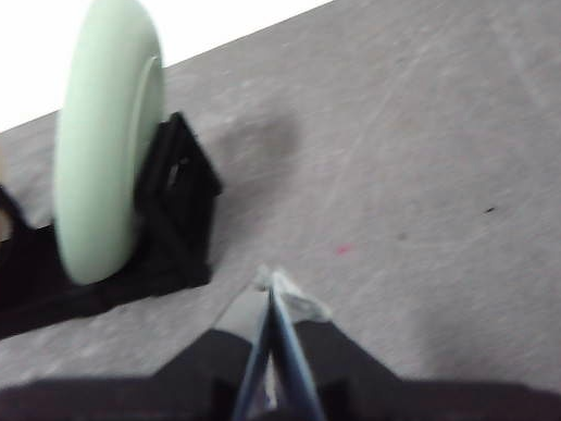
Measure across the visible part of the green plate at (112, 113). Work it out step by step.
Actual size: about 17.0 cm
Edge pixels: (75, 281), (136, 0)
Size in the image = sqrt((136 - 75)^2 + (281 - 0)^2) = 288 px
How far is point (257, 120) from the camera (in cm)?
50.0
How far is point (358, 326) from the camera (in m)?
0.26
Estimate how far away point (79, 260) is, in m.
0.28
